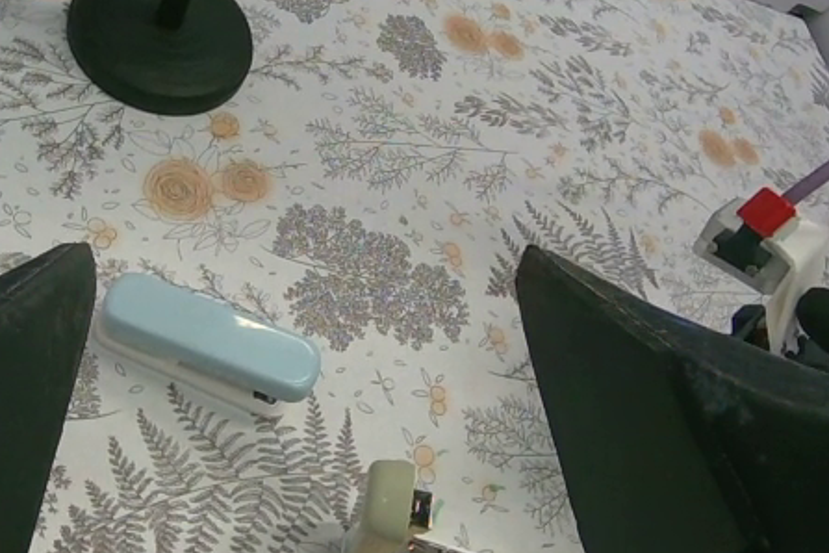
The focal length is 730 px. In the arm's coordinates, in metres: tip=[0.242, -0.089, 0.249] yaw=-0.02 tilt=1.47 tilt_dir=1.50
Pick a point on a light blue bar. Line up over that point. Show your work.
Light blue bar: at (208, 346)
Spot straight below the gripper: (97, 474)
Offset right in the picture ≈ 0.033 m
Offset up in the picture ≈ 0.050 m
Picture right, in the arm's axes = (cos(yaw), sin(yaw)) = (cos(-0.02), sin(-0.02)) = (1.000, -0.020)
Picture up, in the arm's axes = (-sin(yaw), cos(yaw)) = (0.020, 1.000)
Move = offset right × picture right + offset up × picture up = 0.033 × (1.000, -0.020) + 0.050 × (0.020, 1.000) = (0.034, 0.049) m
Target = tip + move = (0.242, -0.089) + (0.034, 0.049) = (0.276, -0.040) m
Length of the move = √(0.034² + 0.049²) = 0.060 m
Lined up to begin with (within 0.02 m)? 0.060 ≥ 0.02, so no
